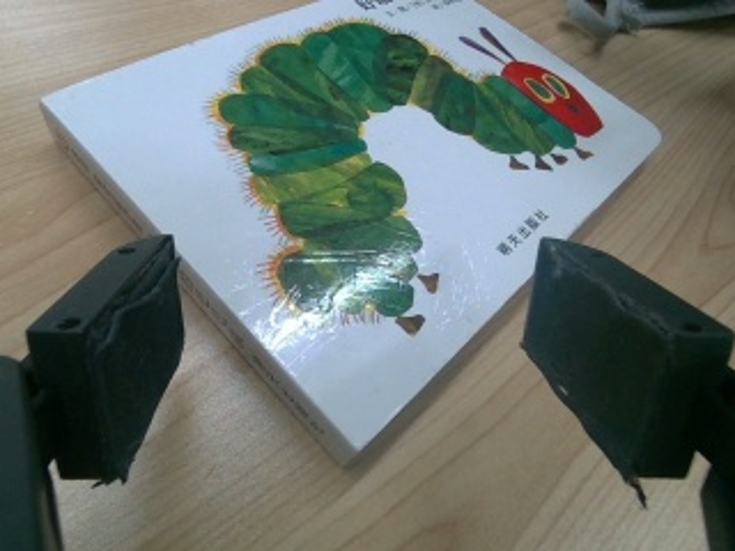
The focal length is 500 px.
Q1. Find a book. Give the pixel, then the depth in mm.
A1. 343,207, 134 millimetres

